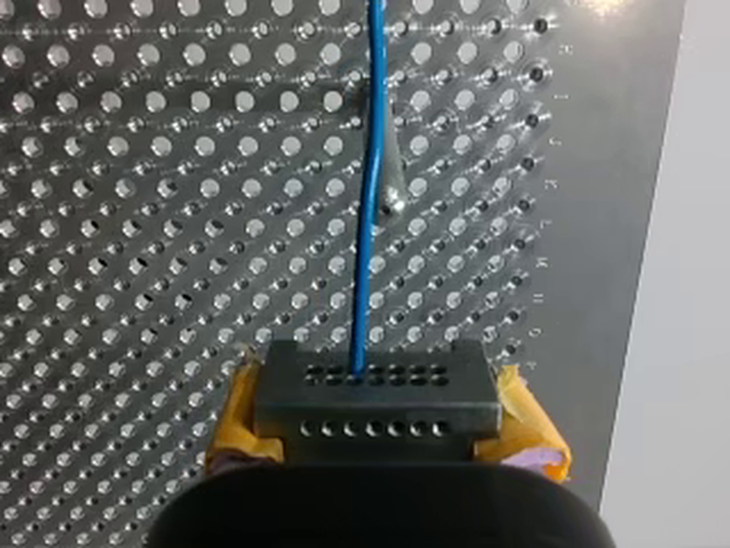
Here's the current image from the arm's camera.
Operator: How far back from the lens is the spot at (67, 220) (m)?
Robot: 0.337
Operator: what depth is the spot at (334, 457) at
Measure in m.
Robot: 0.117
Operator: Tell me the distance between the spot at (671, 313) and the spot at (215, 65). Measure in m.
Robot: 0.261
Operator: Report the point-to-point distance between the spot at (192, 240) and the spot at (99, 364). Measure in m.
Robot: 0.091
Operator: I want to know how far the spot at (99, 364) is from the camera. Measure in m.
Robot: 0.369
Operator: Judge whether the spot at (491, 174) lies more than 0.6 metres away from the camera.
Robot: No.
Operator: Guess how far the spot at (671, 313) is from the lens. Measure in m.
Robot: 0.363
